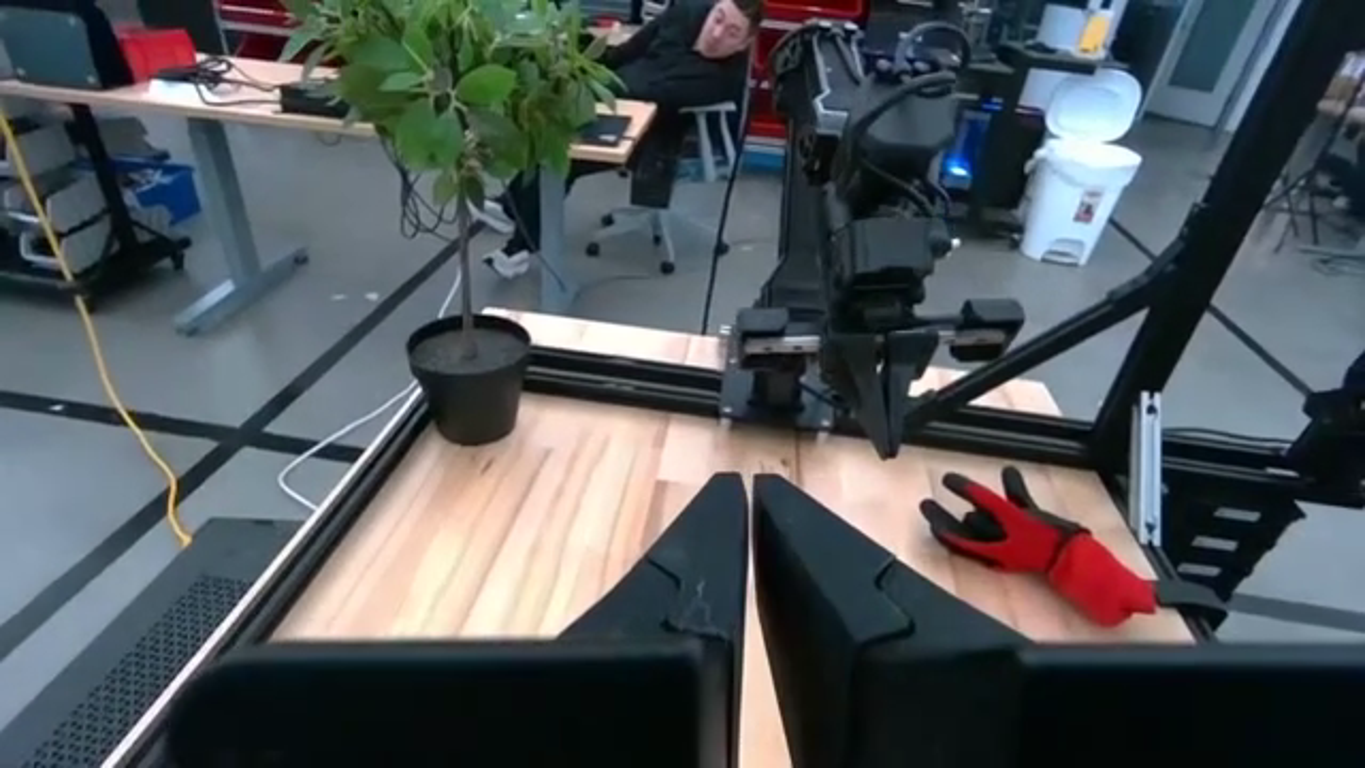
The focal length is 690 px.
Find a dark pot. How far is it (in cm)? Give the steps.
Location: (472, 387)
Edge pixels: (416, 380), (523, 380)
Apparent size = 523 - 416 = 107 px
Physical size ≈ 9.9 cm
Distance = focal length * physical size / apparent size = 690 * 9.9 / 107 = 63.8 cm
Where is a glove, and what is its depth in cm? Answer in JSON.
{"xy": [1007, 534], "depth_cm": 60.1}
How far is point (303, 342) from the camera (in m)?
2.40
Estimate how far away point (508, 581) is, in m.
0.56
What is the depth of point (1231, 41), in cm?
483.7
